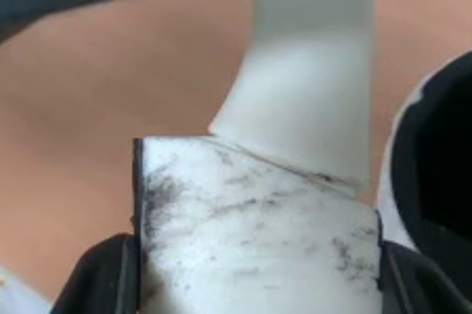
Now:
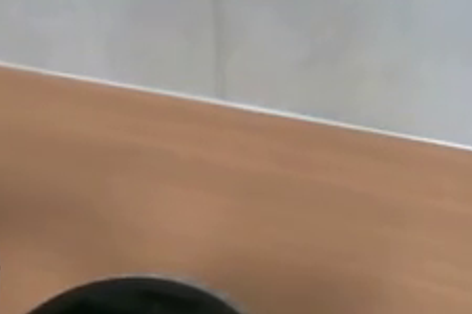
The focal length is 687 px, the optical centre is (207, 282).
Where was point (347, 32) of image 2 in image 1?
out of view
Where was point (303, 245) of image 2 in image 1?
out of view
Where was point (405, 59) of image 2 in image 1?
out of view
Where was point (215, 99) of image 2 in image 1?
out of view
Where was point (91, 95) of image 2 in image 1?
out of view
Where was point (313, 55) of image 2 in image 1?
out of view
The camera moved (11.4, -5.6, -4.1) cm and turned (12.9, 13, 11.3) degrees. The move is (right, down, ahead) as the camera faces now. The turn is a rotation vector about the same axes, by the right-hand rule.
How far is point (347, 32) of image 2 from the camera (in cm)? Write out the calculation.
Same point in image 1: out of view, so can't triangulate
Depth by eye ≈ 66.6 cm
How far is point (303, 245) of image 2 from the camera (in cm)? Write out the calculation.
Same point in image 1: out of view, so can't triangulate
Depth by eye ≈ 66.5 cm
